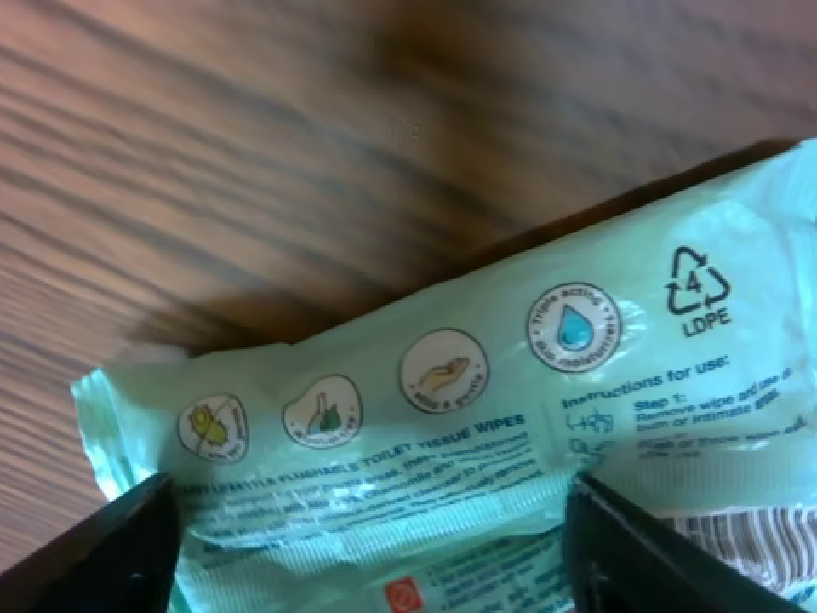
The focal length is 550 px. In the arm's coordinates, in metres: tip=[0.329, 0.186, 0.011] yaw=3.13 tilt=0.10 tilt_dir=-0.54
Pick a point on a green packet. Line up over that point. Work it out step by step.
Green packet: at (371, 450)
Spot straight below the gripper: (368, 506)
Error right in the image ~ 0.000 m
Error up in the image ~ 0.011 m
Image right, in the arm's axes = (cos(yaw), sin(yaw)) = (cos(3.13), sin(3.13)) = (-1.000, 0.012)
Image up, in the arm's axes = (-sin(yaw), cos(yaw)) = (-0.012, -1.000)
Move = error right * image right + error up * image up = 0.000 * (-1.000, 0.012) + 0.011 * (-0.012, -1.000) = (0.000, -0.011) m
Goal = tip + move = (0.329, 0.186) + (0.000, -0.011) = (0.329, 0.175) m
Length of the move = sqrt(0.000**2 + (-0.011)**2) = 0.011 m
Already lined up (within 0.02 m)? 0.011 < 0.02, so yes
